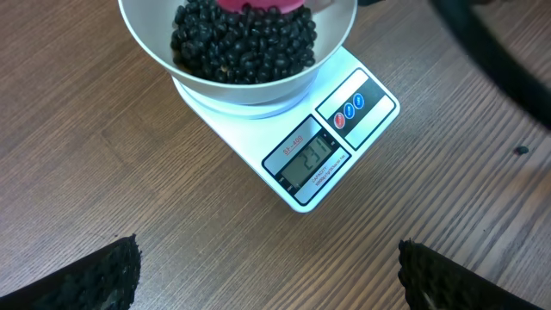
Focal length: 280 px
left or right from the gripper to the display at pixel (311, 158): right
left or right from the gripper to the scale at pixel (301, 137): right
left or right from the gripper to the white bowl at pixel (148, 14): left
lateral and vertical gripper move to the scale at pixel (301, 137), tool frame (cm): right 2.4, down 2.6
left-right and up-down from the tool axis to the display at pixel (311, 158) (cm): right 3.2, down 4.3
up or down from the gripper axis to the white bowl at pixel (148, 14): up
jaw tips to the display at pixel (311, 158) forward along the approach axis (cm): 16.0
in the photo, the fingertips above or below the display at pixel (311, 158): below
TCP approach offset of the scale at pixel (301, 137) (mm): 169
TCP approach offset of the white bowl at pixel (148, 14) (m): 0.161
